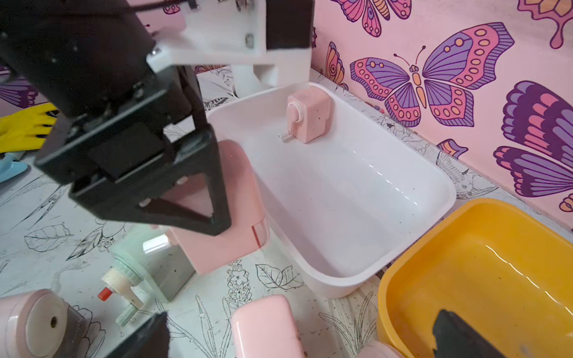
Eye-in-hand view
range to the white bin @ 362,195 = 44.2 cm.
the surface at 425,80 camera distance = 53.1 cm.
the white bin @ 362,195 → the surface at 230,191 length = 30.1 cm.
distance between the surface at 425,80 and the surface at 284,140 = 30.2 cm.
closest to lens, the surface at 342,26 or the surface at 284,140 = The surface at 284,140.
the surface at 465,4 depth (from camera) = 42.8 cm.
farther from camera (the surface at 383,88 vs the surface at 217,174) = The surface at 383,88.
